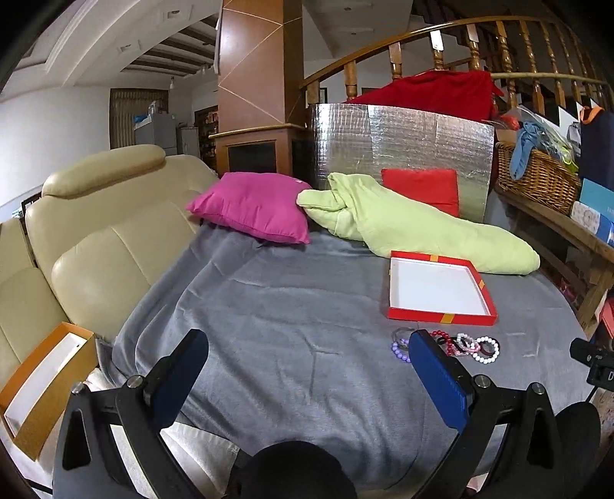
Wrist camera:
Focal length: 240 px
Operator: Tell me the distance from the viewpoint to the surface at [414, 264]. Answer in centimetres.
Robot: About 64.9 centimetres
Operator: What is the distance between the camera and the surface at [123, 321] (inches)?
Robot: About 16.6 inches
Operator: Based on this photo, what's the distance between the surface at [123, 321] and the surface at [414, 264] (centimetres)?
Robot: About 79.9 centimetres
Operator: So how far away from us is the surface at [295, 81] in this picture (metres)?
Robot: About 0.977 metres
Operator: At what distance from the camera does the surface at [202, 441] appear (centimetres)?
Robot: About 25.5 centimetres
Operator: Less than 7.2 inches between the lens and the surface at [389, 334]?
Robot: No
